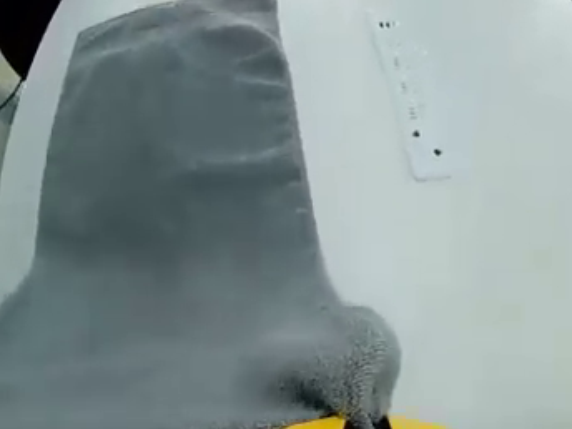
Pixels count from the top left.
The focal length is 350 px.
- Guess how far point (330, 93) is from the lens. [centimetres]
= 41.9
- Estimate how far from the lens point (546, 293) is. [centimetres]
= 34.1
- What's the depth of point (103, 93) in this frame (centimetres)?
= 42.2
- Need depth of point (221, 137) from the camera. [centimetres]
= 39.4
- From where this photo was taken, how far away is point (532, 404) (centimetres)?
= 29.8
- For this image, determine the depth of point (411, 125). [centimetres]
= 40.7
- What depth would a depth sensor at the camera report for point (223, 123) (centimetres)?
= 40.0
